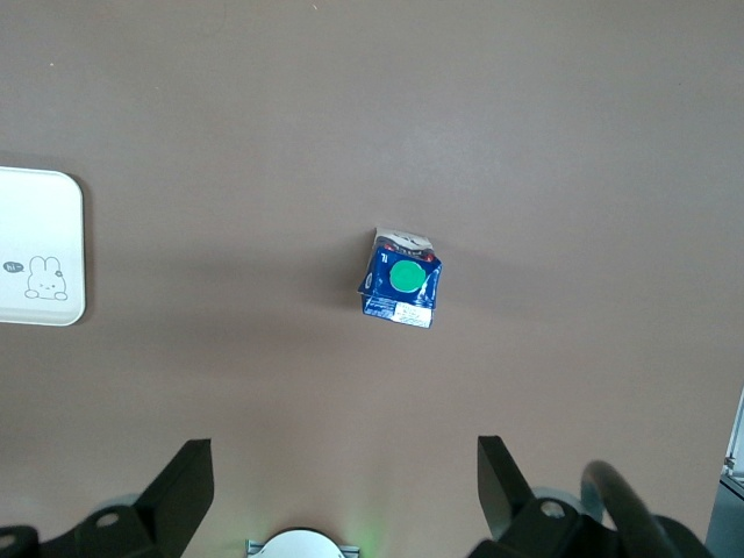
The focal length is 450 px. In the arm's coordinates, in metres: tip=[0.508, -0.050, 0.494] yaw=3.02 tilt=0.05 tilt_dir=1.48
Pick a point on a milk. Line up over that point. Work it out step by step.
Milk: pixel (402, 279)
Going straight down, the gripper lands at: (361, 285)
Error right in the image: about 0.043 m
Error up in the image: about 0.011 m
Image right, in the arm's axes = (cos(yaw), sin(yaw)) = (cos(3.02), sin(3.02)) = (-0.993, 0.121)
Image up, in the arm's axes = (-sin(yaw), cos(yaw)) = (-0.121, -0.993)
Move = error right * image right + error up * image up = 0.043 * (-0.993, 0.121) + 0.011 * (-0.121, -0.993) = (-0.044, -0.006) m
Target = tip + move = (0.508, -0.050) + (-0.044, -0.006) = (0.464, -0.056) m
Distance to move = sqrt((-0.044)^2 + (-0.006)^2) = 0.044 m
Lined up before the move (within 0.02 m)? 0.044 >= 0.02, so no
